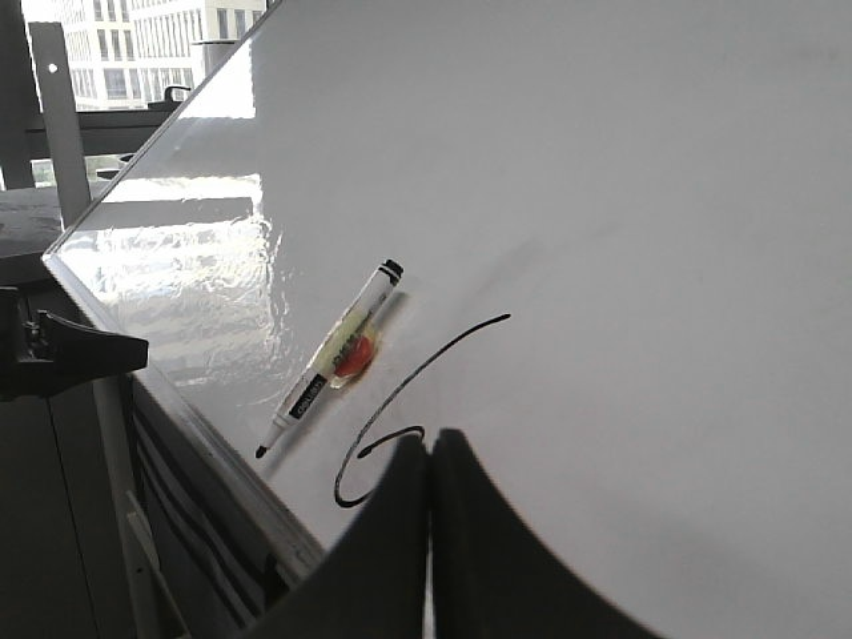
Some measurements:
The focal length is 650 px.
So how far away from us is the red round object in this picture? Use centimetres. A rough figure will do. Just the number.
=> 39
